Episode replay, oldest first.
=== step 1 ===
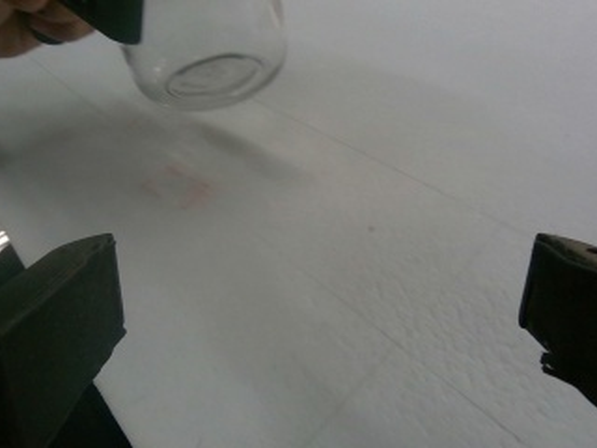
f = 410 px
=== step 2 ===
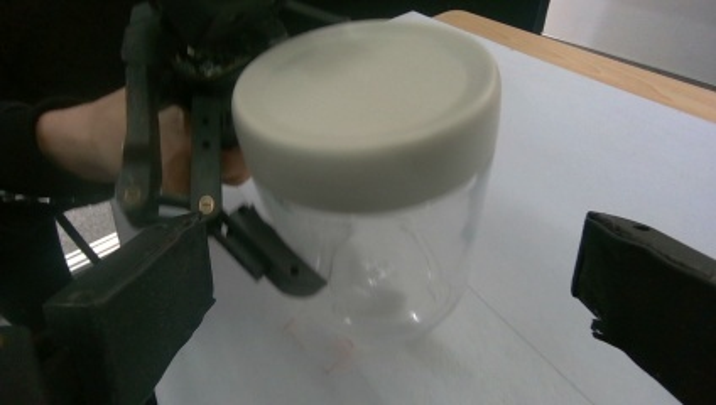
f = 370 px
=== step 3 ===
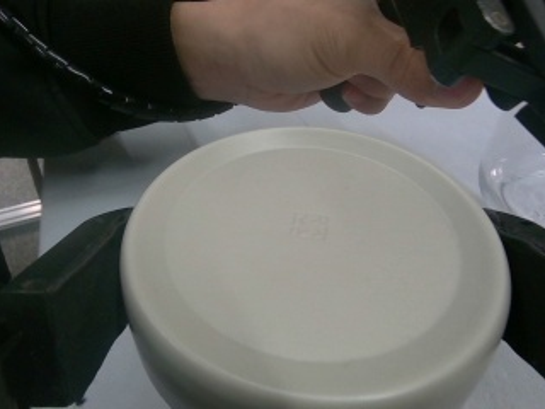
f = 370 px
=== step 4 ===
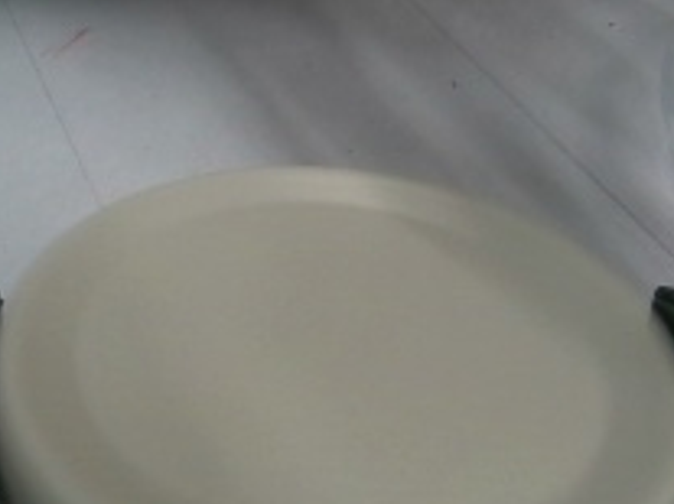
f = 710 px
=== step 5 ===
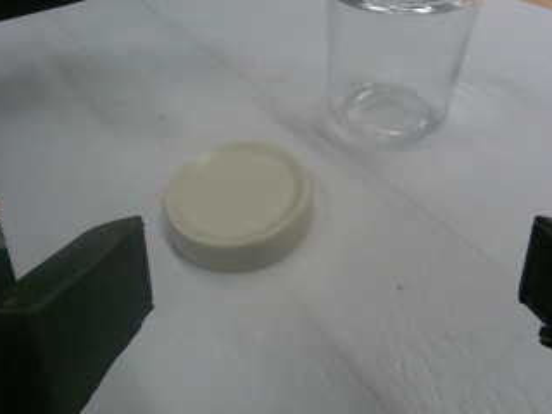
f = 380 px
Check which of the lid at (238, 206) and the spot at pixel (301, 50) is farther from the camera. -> the spot at pixel (301, 50)
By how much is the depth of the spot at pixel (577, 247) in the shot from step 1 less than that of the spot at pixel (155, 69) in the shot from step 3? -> 115 millimetres
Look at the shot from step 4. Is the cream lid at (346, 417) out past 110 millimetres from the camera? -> no
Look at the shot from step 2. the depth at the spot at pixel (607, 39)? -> 1860 millimetres
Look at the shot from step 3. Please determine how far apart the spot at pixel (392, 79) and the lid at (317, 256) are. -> 100 millimetres
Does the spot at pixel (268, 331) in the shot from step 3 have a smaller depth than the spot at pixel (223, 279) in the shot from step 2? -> yes
